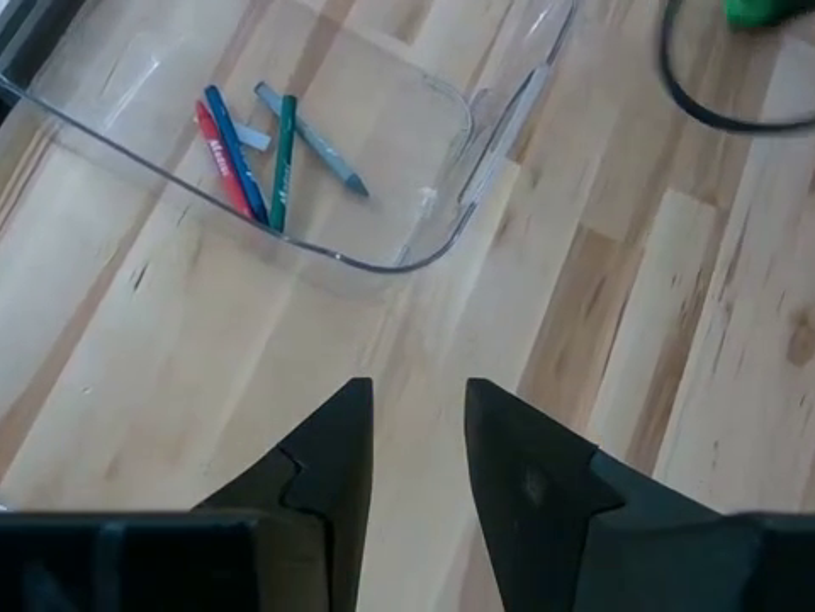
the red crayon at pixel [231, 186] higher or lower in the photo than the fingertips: higher
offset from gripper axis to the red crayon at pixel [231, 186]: 9 cm to the left, then 2 cm up
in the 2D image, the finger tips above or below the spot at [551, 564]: above
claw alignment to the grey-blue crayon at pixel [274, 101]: 7 cm to the left, then 6 cm up
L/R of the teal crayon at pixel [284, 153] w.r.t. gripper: left
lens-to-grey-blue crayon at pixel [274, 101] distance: 31 cm
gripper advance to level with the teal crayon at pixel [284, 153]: 22 cm
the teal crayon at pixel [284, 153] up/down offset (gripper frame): 3 cm up
